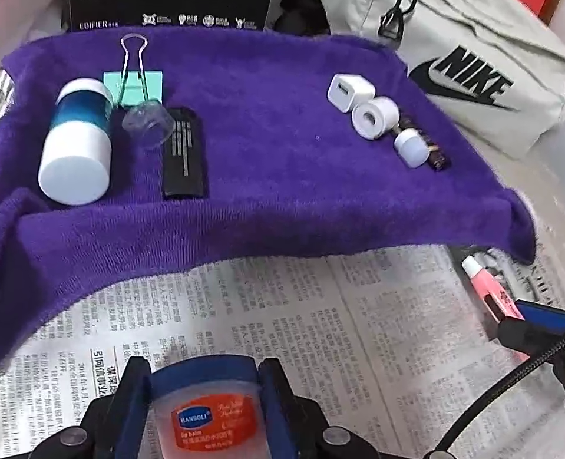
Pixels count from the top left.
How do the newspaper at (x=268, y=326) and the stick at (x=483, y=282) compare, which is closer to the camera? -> The newspaper
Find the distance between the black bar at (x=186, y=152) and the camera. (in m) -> Approximately 0.192 m
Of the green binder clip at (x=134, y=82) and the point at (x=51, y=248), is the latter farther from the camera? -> No
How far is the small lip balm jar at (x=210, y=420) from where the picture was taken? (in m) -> Approximately 0.094 m
